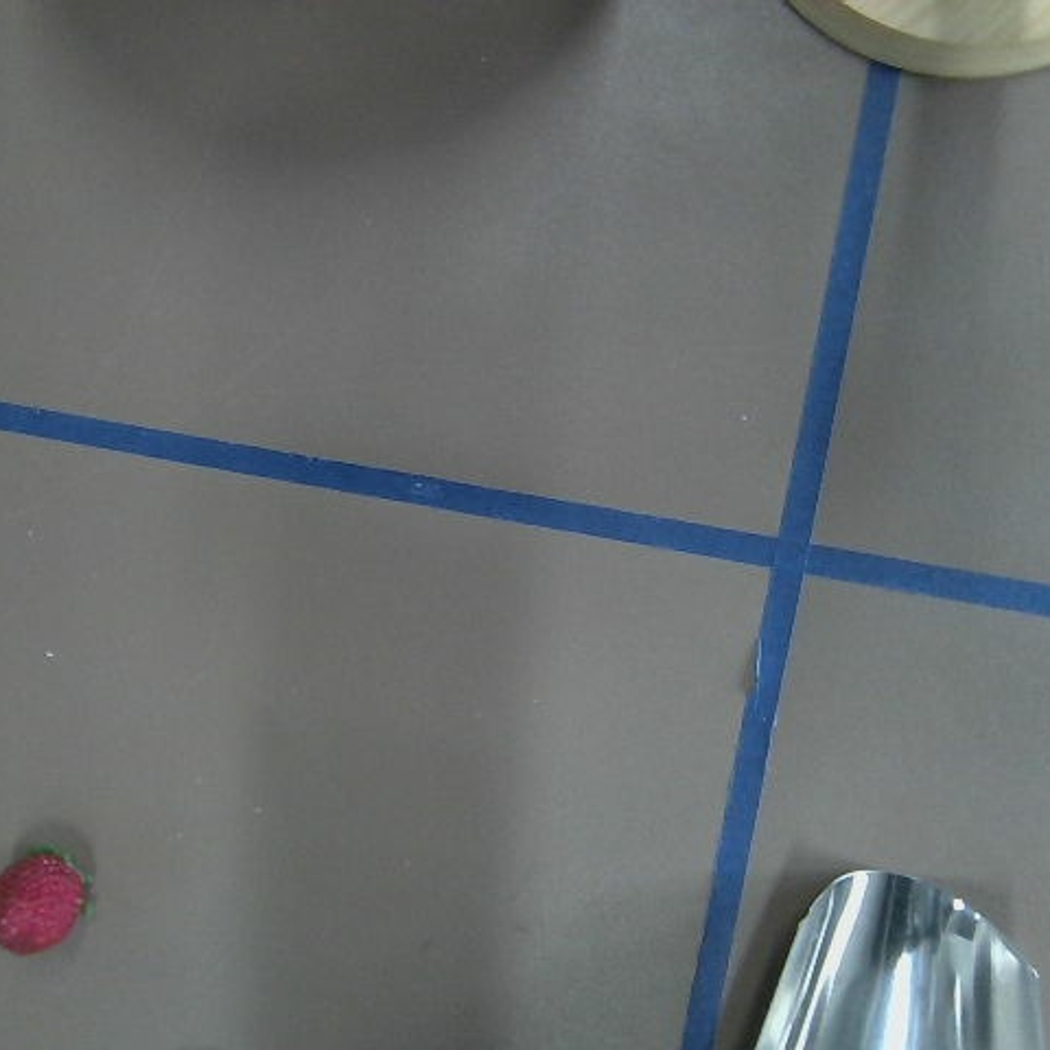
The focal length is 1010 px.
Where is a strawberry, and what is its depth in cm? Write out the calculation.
Position in the image: (36, 902)
Edge pixels: (3, 871), (67, 934)
Size in pixels = sqrt((67 - 3)**2 + (934 - 871)**2) = 90 px
Real size ~ 3.0 cm
Depth = focal length * real size / size in pixels = 1010 * 3.0 / 90 = 33.7 cm
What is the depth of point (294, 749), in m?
0.343
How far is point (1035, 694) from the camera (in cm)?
31.6
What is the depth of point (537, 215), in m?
0.330
